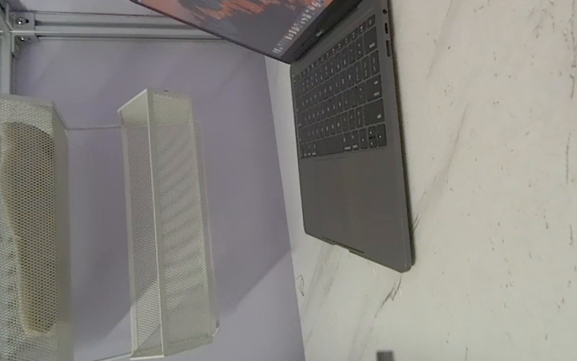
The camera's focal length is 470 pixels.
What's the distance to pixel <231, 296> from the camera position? I'd say 32.0 in.
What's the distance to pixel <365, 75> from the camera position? I'd say 15.4 in.
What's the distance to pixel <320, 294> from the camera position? I'd say 25.2 in.
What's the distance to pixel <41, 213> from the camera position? I'd say 26.0 in.
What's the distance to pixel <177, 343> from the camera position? I'd say 25.1 in.
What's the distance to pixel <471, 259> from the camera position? I'd say 11.2 in.
